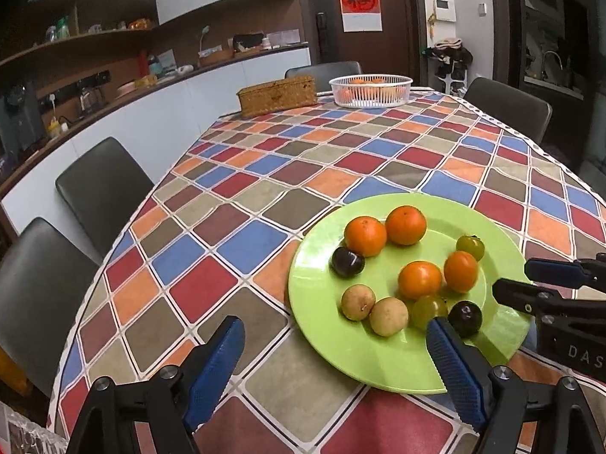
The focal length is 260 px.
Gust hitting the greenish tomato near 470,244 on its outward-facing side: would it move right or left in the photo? left
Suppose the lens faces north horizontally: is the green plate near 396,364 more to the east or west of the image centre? east
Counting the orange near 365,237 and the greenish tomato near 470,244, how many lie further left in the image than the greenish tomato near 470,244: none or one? one
